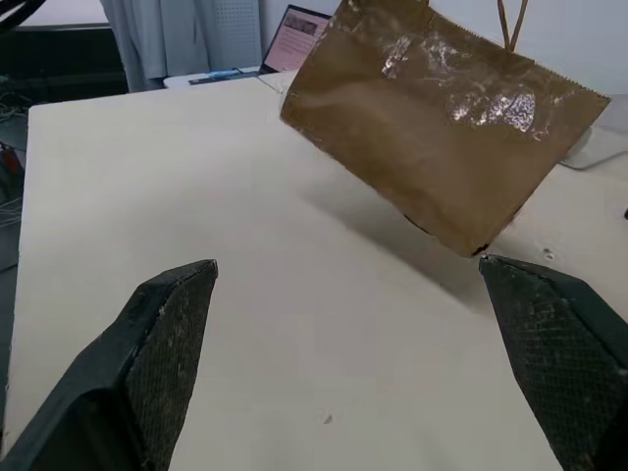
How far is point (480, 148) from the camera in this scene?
263mm

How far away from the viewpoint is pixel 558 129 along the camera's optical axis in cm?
24.4

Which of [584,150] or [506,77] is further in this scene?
[584,150]

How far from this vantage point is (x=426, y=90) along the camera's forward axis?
0.905 ft

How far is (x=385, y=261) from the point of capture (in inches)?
12.78

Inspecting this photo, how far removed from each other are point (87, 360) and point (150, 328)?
0.034 feet

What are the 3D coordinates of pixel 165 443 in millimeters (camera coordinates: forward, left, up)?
(70, 26, -38)

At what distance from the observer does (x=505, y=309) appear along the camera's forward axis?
9.1cm

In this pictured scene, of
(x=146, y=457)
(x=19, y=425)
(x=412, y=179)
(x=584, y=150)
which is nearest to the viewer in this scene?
(x=146, y=457)

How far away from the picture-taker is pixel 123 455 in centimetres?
6.1

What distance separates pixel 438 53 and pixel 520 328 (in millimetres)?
244

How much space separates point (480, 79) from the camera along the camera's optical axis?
263 millimetres

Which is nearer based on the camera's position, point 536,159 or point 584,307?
point 584,307

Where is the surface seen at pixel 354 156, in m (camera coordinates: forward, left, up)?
(0.296, -0.034, 0.061)

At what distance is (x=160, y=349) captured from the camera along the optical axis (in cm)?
6.9

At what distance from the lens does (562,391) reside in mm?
70

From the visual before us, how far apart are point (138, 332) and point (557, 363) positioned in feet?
0.250

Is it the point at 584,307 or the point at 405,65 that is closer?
the point at 584,307

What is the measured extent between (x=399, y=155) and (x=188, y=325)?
0.756ft

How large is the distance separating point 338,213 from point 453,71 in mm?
161

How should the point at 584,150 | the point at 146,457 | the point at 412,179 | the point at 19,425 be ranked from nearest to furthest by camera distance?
the point at 146,457 < the point at 19,425 < the point at 412,179 < the point at 584,150

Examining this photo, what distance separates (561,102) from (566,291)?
225 millimetres

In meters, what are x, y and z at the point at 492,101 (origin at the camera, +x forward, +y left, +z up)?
(0.260, -0.124, 0.092)
